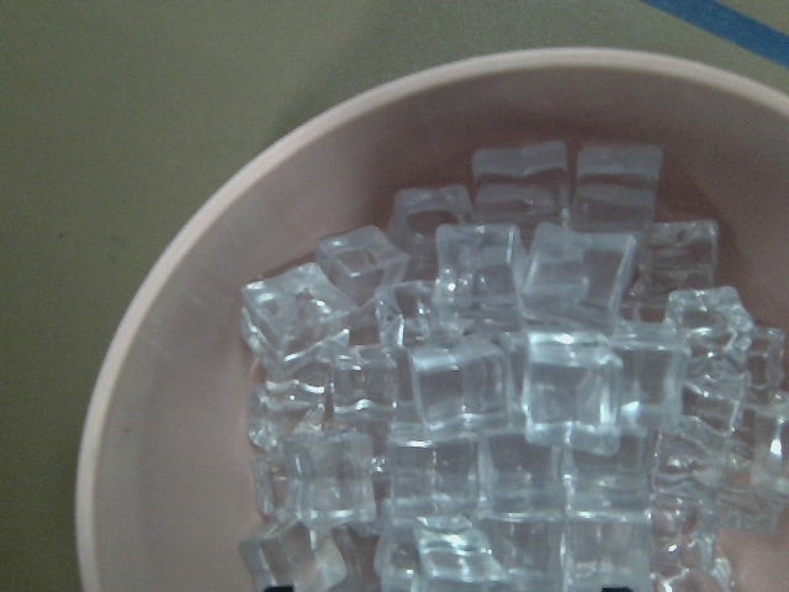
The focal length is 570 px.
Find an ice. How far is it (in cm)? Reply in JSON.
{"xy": [580, 274], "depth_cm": 14.5}
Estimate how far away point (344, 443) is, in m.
0.166
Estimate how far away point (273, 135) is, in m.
0.203
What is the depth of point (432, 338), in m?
0.153
